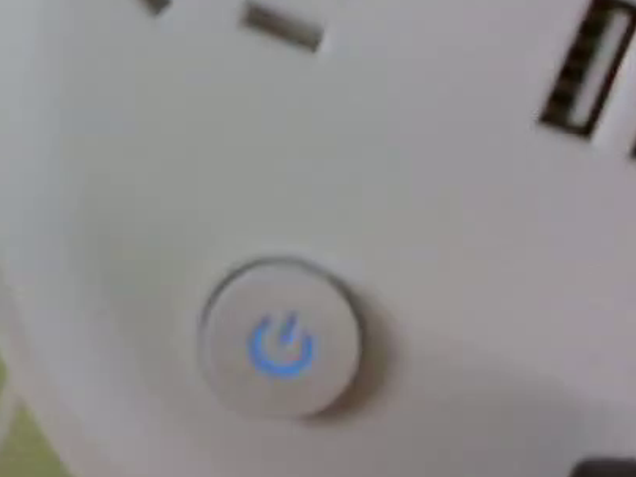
<question>Could you work out the distance between the spot at pixel (364,307) and the spot at pixel (13,419)?
A) 56 mm
B) 16 mm
C) 30 mm</question>
<answer>A)</answer>
<question>What's the depth of the spot at pixel (449,0) in this frame?
A) 69 mm
B) 128 mm</question>
<answer>B)</answer>
<question>From where this photo was taken, how far away is the spot at pixel (364,307)?
A) 134 mm
B) 204 mm
C) 310 mm</question>
<answer>A)</answer>
<question>How far from the spot at pixel (443,452) is the spot at pixel (339,169)?
A) 29 mm
B) 17 mm</question>
<answer>A)</answer>
<question>In this picture, how far from the camera is the spot at pixel (202,247)?
A) 72 mm
B) 133 mm</question>
<answer>B)</answer>
<question>Is the spot at pixel (443,452) further away from the camera than the spot at pixel (13,419)?
A) No
B) Yes</question>
<answer>A)</answer>
<question>Guess how far the spot at pixel (339,169) is from the lens.
A) 132 mm
B) 82 mm</question>
<answer>A)</answer>
<question>What distance is the spot at pixel (115,211) from the camera at?
A) 84 mm
B) 53 mm
C) 133 mm</question>
<answer>C)</answer>
